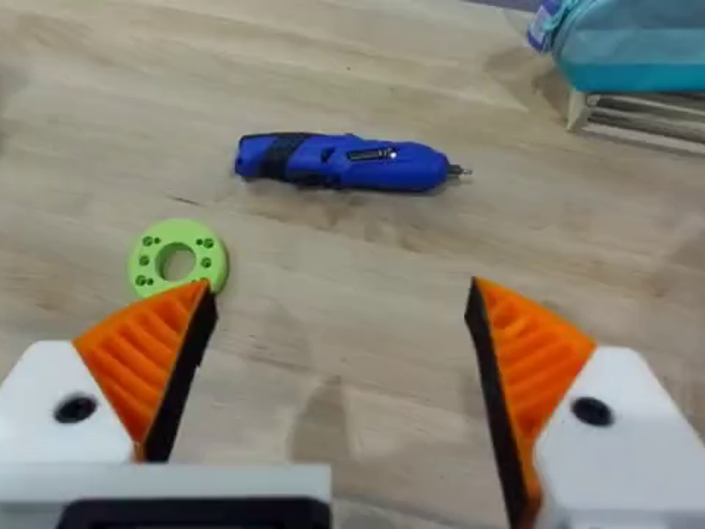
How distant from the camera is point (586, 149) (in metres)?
0.56

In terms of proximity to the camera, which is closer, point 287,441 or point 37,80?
point 287,441

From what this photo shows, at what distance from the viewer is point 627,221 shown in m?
0.54

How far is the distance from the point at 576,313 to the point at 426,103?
0.26 m

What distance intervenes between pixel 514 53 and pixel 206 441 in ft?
1.68

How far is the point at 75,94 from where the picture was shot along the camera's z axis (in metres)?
0.57

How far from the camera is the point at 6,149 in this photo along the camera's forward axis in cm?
54.6

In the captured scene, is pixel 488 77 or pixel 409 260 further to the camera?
pixel 488 77

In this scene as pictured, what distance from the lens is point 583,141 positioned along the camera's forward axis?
0.56m

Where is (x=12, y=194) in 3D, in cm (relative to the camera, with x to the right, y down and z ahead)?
(-34.7, -7.1, 52.9)

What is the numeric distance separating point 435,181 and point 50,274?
1.240 feet

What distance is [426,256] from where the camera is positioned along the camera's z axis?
0.52m

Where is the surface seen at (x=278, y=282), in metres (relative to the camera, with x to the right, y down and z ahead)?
(-0.071, 0.017, 0.507)

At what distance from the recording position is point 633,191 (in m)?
0.55

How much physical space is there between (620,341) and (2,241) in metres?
0.59

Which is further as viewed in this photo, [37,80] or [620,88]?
[37,80]

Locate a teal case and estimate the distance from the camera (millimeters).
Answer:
(670, 37), 478 millimeters

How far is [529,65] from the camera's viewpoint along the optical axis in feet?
1.95
